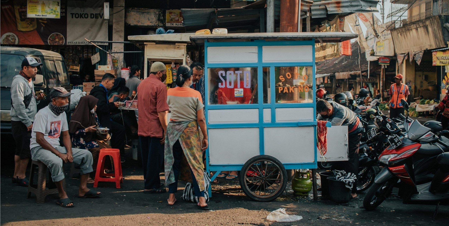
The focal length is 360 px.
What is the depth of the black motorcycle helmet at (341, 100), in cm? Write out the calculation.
Opposite edges: (334, 99), (348, 99)
Physical size ≈ 27.8 cm
Size in pixels = 348 - 334 = 14 px
Depth = focal length * physical size / size in pixels = 360 * 27.8 / 14 = 714.9 cm
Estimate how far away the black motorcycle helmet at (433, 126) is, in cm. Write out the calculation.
Opposite edges: (422, 124), (441, 124)
Physical size ≈ 27.8 cm
Size in pixels = 441 - 422 = 19 px
Depth = focal length * physical size / size in pixels = 360 * 27.8 / 19 = 526.7 cm
